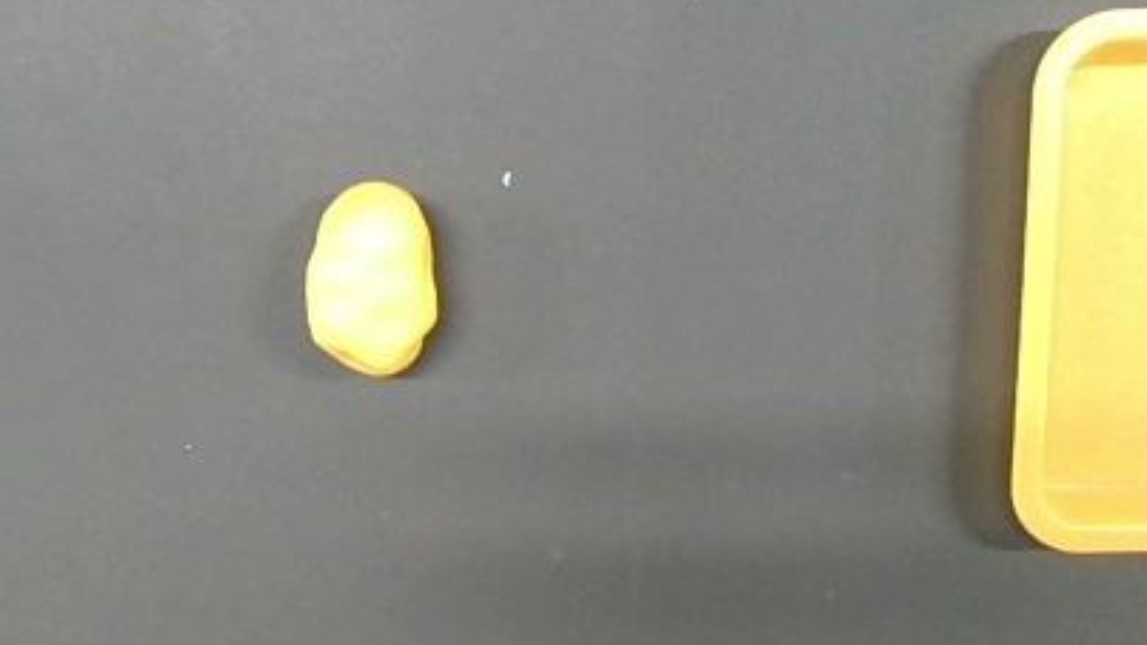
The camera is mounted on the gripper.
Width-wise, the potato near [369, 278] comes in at 6.5 cm.
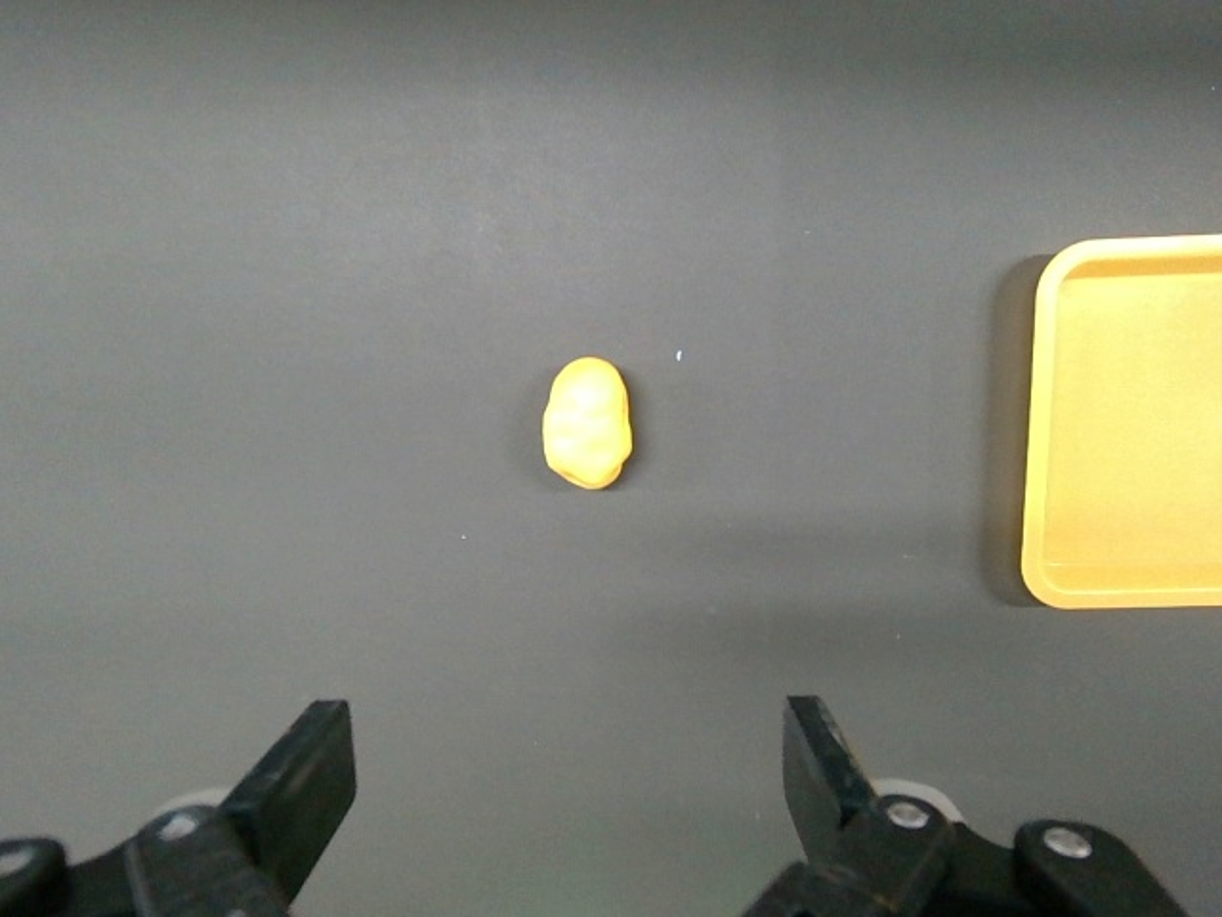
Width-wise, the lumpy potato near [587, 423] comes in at 6.5 cm.
